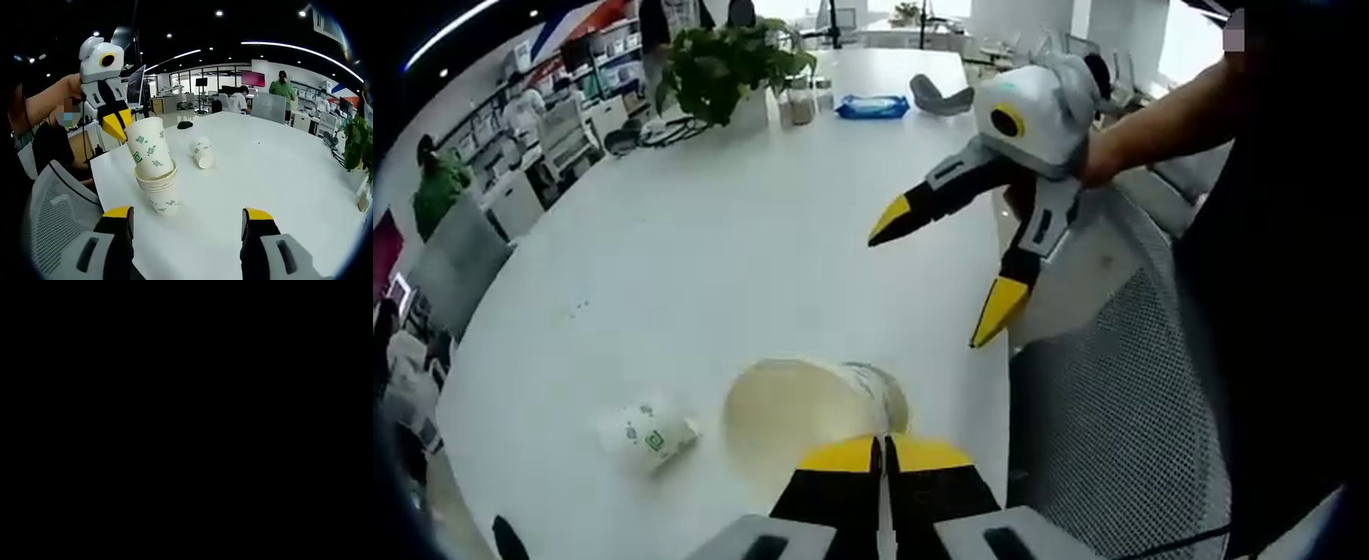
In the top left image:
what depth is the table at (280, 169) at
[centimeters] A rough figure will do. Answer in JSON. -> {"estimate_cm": 32}
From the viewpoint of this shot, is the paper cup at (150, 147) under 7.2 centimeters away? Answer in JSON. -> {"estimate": false}
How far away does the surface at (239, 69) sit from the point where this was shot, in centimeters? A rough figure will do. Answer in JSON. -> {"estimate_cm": 428}
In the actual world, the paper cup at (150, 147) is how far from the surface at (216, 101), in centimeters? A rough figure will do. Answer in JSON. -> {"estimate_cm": 420}
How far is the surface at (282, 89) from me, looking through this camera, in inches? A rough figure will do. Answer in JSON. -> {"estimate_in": 58}
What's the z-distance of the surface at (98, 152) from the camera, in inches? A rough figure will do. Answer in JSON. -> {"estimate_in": 63}
